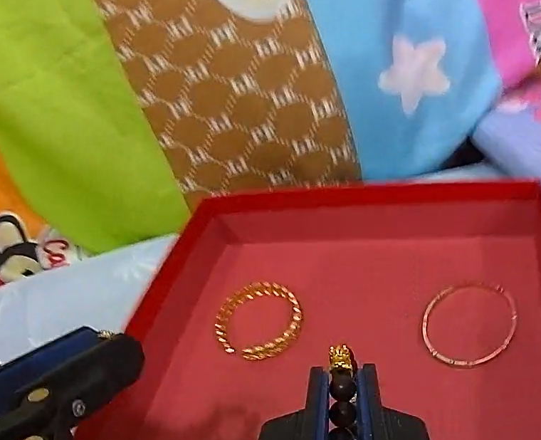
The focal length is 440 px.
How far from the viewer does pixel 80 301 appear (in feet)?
1.195

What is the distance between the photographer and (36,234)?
396 millimetres

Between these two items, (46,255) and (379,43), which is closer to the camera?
(379,43)

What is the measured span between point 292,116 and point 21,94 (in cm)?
22.3

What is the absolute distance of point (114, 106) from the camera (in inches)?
12.74

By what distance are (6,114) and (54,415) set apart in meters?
0.310

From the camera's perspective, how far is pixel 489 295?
9.31 inches

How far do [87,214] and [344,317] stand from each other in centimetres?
24.5

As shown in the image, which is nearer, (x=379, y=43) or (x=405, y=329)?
(x=405, y=329)

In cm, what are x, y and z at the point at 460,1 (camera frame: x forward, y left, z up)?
(29.1, -13.9, 17.5)

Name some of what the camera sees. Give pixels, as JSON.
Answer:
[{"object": "thin rose-gold bangle", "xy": [470, 323]}, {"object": "twisted gold bangle", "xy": [259, 320]}]

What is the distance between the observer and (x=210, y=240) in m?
0.338

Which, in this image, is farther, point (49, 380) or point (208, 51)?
point (208, 51)

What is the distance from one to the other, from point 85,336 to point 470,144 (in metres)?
0.320

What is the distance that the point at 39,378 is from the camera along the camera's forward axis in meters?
0.113

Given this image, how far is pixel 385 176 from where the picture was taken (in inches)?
13.67

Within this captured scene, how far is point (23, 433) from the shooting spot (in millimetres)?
86

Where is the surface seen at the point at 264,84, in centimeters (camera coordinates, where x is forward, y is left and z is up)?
(30.6, 0.6, 9.7)
